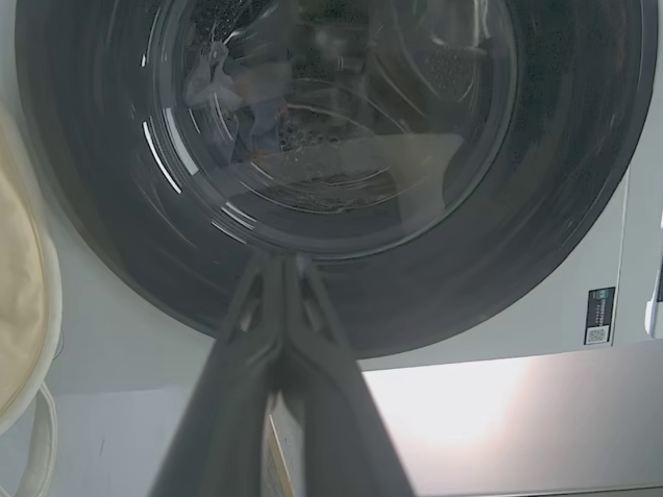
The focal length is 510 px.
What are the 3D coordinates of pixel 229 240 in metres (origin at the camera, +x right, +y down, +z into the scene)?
(-0.092, -0.008, 0.458)

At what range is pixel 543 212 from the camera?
0.44 metres

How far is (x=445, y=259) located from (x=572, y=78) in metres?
0.18

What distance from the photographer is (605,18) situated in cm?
37.4

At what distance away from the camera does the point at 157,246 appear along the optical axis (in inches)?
17.73

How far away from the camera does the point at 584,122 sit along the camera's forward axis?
408 mm

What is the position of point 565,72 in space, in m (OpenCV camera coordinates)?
(0.180, -0.136, 0.397)

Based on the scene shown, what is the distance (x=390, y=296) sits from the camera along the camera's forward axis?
0.47m

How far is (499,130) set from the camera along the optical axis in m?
0.43

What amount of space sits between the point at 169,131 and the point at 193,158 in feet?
0.10

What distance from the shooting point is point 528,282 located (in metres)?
0.45

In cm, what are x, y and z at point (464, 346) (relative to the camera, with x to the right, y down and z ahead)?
(12.2, 9.0, 49.3)

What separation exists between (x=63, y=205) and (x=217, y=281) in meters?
0.17

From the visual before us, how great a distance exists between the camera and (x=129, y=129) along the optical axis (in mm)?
413

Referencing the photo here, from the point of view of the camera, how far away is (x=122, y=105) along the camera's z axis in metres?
0.40

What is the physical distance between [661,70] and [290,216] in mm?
331
